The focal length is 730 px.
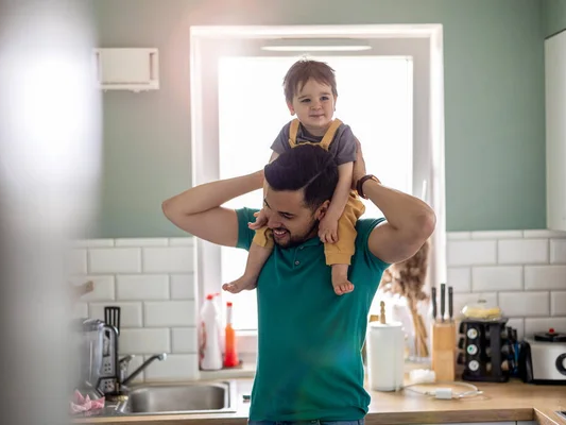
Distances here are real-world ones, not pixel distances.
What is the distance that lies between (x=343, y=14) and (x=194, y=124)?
69 centimetres

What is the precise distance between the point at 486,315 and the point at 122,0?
174 cm

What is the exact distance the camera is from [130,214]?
269 cm

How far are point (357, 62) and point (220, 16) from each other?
56 centimetres

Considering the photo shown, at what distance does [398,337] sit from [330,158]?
112 cm

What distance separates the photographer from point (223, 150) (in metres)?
2.86

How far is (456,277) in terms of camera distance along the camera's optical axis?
2746 mm

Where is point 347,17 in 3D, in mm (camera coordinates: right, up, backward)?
(241, 724, -2725)

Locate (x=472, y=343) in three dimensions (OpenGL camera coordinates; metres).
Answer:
(0.67, -0.46, -2.58)

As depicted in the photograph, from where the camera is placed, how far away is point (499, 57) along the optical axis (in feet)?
9.06

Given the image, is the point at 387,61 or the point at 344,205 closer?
the point at 344,205

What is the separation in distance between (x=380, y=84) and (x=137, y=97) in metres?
0.94

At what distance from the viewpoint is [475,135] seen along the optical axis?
2.77 meters

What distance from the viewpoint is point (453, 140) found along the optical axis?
2765mm

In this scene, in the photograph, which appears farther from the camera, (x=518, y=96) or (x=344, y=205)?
(x=518, y=96)

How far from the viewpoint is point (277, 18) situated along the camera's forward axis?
2721 millimetres

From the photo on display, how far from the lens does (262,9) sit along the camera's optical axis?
2.72 m

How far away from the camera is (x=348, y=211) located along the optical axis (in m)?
1.61

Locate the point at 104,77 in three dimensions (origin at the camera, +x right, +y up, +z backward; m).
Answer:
(-0.64, 0.49, -2.65)

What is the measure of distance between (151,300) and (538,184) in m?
1.51

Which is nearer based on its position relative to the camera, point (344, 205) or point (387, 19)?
point (344, 205)
